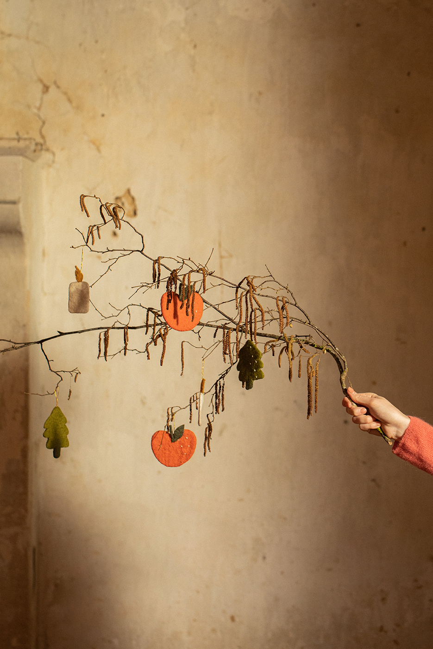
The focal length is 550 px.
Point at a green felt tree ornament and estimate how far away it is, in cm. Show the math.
Position in the image: (56, 432)
Endpoints: (56, 405), (57, 457)
Apparent size = sqrt((57 - 56)^2 + (457 - 405)^2) = 52 px
Physical size ≈ 8.3 cm
Distance from the camera = focal length * physical size / apparent size = 550 * 8.3 / 52 = 87.8 cm
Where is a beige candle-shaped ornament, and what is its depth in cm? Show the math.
Position in the image: (78, 295)
Endpoints: (77, 266), (78, 313)
Apparent size = sqrt((78 - 77)^2 + (313 - 266)^2) = 47 px
Physical size ≈ 7.5 cm
Distance from the camera = focal length * physical size / apparent size = 550 * 7.5 / 47 = 87.8 cm
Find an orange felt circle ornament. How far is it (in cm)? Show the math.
Position in the image: (173, 448)
Endpoints: (152, 448), (195, 447)
Apparent size = sqrt((195 - 152)^2 + (448 - 447)^2) = 43 px
Physical size ≈ 7.2 cm
Distance from the camera = focal length * physical size / apparent size = 550 * 7.2 / 43 = 92.1 cm
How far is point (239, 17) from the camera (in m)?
1.210
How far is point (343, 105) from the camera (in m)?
1.218
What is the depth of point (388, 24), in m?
1.206
